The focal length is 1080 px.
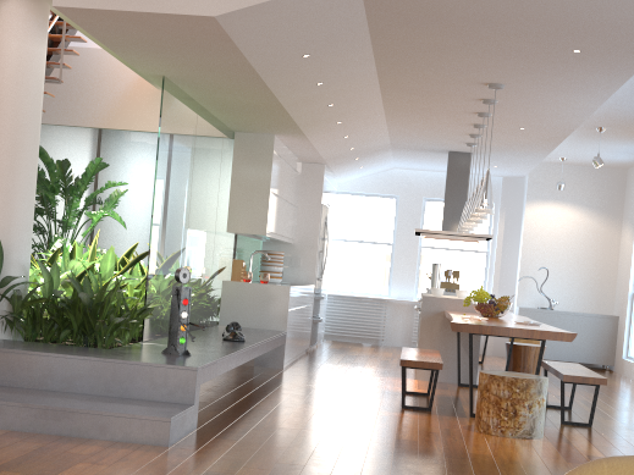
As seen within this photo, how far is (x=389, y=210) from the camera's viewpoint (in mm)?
15703

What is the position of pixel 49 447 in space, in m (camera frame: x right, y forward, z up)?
(-1.32, 5.29, -1.04)

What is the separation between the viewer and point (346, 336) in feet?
51.0

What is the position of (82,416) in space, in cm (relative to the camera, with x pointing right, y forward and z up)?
(-124, 565, -95)

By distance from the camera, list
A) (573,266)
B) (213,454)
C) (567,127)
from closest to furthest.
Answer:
(213,454) → (567,127) → (573,266)

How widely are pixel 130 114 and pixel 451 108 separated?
3.52 m

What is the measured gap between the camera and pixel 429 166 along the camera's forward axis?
14.8 m

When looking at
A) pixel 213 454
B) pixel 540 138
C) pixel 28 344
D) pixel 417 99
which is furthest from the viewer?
pixel 540 138

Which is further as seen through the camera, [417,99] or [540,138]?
[540,138]

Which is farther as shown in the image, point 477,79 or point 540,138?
point 540,138

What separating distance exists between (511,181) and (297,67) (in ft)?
27.5

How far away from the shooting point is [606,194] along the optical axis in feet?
48.4

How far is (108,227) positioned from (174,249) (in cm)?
316

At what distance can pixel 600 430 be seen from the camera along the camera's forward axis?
310 inches

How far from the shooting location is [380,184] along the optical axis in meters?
15.6

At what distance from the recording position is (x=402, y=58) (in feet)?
25.3

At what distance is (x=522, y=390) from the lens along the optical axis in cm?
707

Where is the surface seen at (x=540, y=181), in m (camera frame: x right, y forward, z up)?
(3.04, 14.85, 0.76)

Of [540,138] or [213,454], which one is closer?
[213,454]

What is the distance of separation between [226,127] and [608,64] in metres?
4.03

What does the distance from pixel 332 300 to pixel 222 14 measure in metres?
9.97

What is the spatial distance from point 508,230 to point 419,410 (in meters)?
7.59

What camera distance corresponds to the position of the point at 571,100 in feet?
29.0
